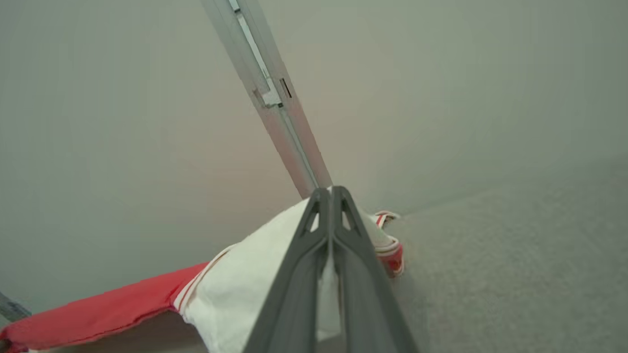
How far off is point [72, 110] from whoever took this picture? 518 mm.
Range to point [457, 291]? 206 mm.
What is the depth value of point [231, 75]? 477 mm.
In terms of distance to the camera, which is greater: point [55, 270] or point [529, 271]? Point [55, 270].
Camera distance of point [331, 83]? 476 mm.
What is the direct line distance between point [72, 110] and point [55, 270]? 483 mm.
